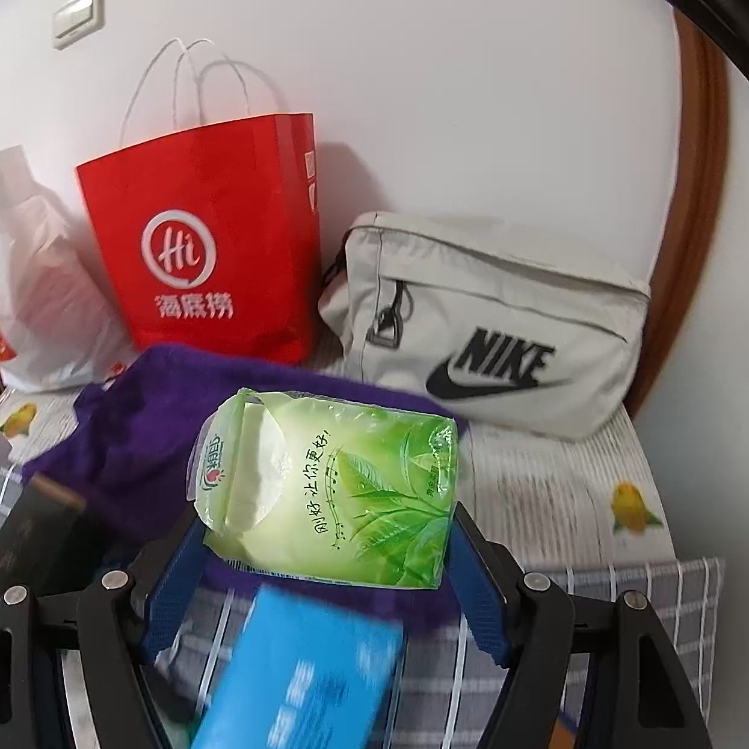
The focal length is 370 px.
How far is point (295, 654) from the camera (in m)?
0.17
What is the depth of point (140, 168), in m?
0.26
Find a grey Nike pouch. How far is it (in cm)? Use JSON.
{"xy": [493, 319], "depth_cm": 29.5}
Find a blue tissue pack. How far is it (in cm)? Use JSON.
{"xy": [293, 710], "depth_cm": 14.2}
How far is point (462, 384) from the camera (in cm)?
32.1
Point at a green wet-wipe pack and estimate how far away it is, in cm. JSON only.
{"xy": [306, 487], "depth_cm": 10.3}
